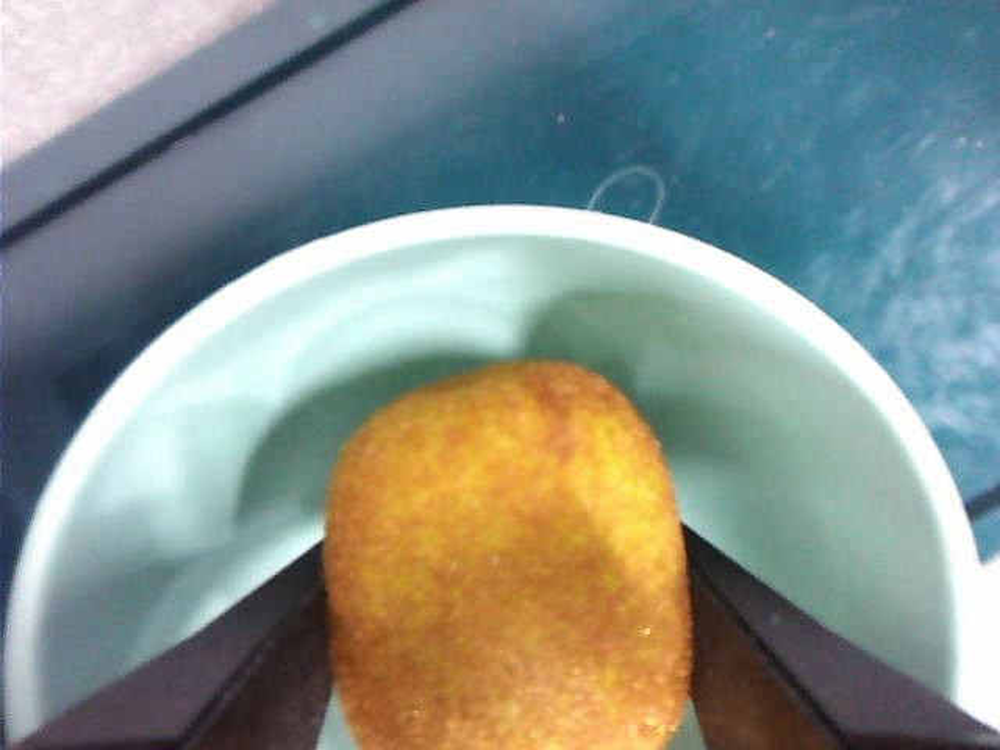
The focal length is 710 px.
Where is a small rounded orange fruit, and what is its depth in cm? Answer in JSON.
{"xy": [508, 555], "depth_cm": 9.0}
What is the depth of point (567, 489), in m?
0.091
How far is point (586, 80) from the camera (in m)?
0.135
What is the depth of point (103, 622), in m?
0.097
